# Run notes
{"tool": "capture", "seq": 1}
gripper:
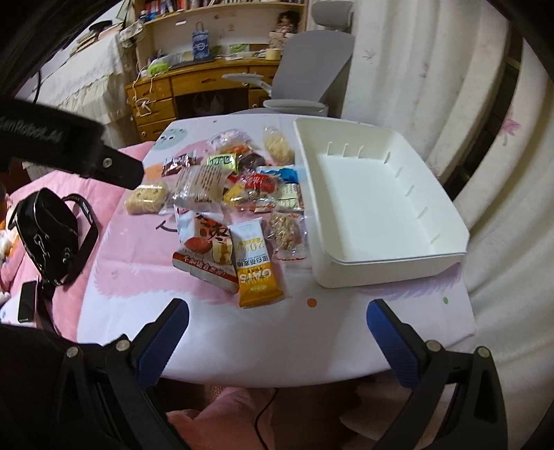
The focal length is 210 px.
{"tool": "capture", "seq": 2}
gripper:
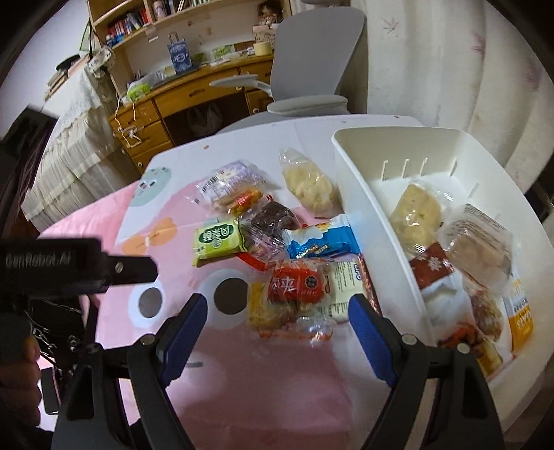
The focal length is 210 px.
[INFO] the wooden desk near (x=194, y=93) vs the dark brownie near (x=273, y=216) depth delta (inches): 24.8
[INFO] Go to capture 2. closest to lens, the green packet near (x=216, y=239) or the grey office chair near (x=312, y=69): green packet
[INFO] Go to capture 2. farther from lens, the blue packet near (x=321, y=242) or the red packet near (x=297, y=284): blue packet
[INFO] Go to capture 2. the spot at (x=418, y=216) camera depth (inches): 7.8
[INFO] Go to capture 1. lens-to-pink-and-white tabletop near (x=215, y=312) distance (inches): 9.7
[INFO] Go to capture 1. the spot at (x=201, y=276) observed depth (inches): 8.7
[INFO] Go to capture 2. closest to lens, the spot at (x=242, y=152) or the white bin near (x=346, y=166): white bin near (x=346, y=166)
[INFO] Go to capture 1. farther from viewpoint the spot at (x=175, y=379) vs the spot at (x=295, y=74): spot at (x=295, y=74)
